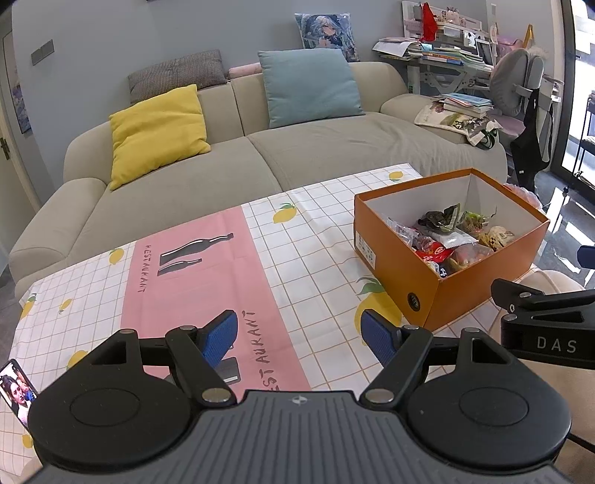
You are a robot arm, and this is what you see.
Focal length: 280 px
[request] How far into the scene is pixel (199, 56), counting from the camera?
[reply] Roughly 1.102 m.
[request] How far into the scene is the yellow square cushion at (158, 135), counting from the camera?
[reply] Roughly 0.969 m.
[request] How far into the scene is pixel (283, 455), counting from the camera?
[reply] Roughly 0.042 m.
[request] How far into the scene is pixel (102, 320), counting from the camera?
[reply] Roughly 0.438 m.
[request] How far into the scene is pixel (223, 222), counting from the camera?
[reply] Roughly 0.644 m.
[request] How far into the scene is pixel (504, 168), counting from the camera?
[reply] Roughly 0.969 m.
